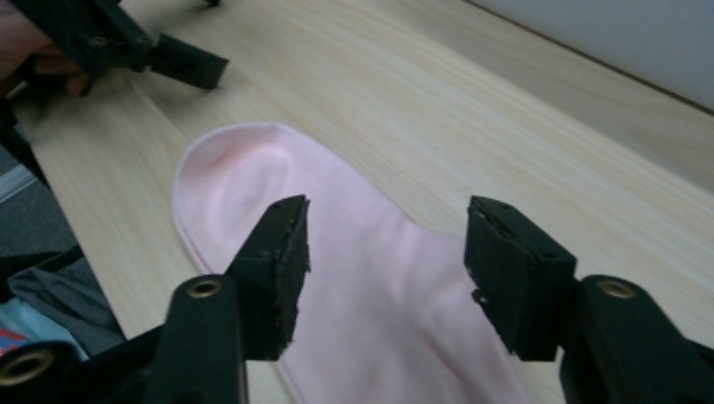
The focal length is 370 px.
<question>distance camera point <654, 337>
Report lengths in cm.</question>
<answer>It's about 5.5 centimetres away.</answer>
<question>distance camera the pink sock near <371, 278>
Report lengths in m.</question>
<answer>I'd estimate 0.163 metres.</answer>
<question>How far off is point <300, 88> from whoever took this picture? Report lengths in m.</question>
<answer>Approximately 0.228 metres.</answer>
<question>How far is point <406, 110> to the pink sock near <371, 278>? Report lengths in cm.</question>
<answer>9.9 centimetres</answer>
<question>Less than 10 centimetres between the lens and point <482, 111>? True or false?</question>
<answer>false</answer>
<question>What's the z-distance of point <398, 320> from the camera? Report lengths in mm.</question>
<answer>About 153 millimetres.</answer>
